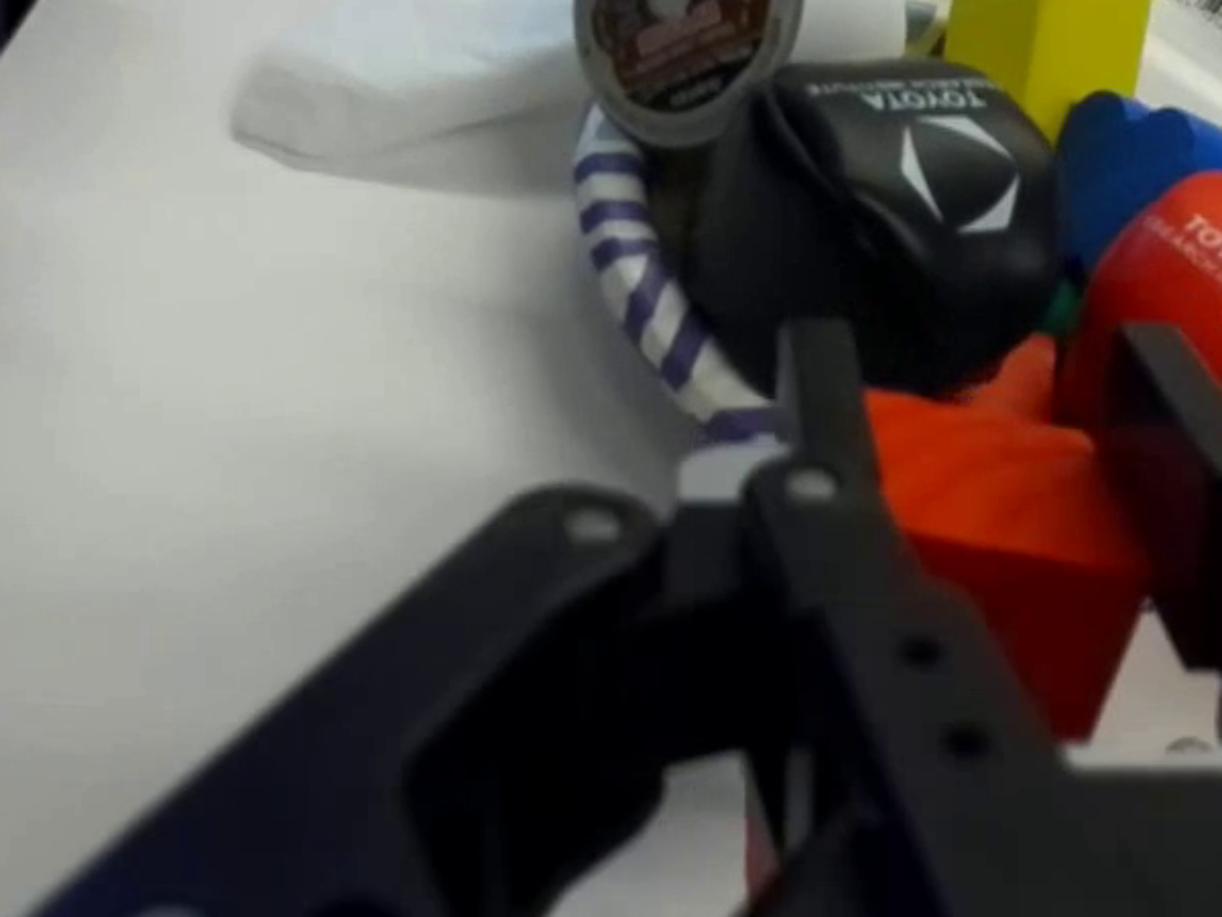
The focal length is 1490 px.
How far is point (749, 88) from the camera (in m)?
0.248
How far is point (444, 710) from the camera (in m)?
0.097
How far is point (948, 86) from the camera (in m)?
0.231
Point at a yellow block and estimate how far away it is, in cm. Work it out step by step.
Location: (1042, 23)
Endpoints: (946, 38), (1139, 63)
Span in pixels = sqrt((1139 - 946)**2 + (63 - 38)**2) = 195 px
True span ~ 3.9 cm
Distance from the camera = focal length * true span / span in pixels = 1490 * 3.9 / 195 = 29.8 cm
